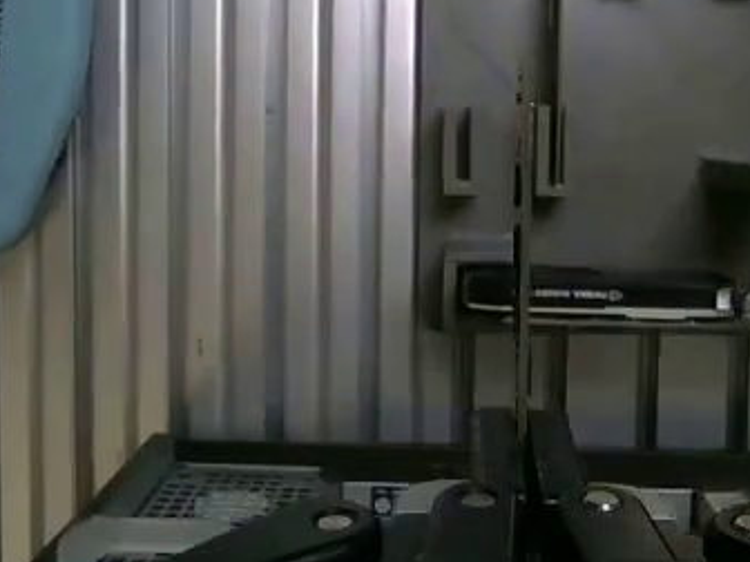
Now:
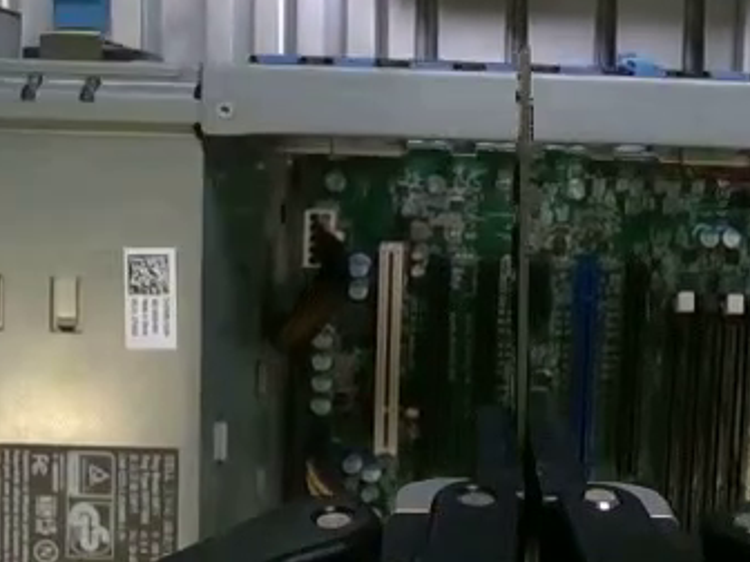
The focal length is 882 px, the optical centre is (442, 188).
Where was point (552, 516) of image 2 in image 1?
on the gripper
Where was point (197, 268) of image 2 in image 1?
out of view
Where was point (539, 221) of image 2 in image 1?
out of view
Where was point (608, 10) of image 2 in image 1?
[649, 376]
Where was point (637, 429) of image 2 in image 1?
out of view
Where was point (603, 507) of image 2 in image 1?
on the gripper
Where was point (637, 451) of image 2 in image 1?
out of view
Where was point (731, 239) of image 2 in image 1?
out of view
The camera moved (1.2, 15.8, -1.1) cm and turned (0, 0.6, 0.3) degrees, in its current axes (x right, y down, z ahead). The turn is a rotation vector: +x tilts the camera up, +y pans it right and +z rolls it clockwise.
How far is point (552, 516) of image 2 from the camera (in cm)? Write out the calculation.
In image 1: it moves with the camera, so can't triangulate
Depth by eye ~ 11.3 cm
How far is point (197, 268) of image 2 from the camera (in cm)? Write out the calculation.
In image 1: out of view, so can't triangulate
Depth by eye ~ 21.9 cm
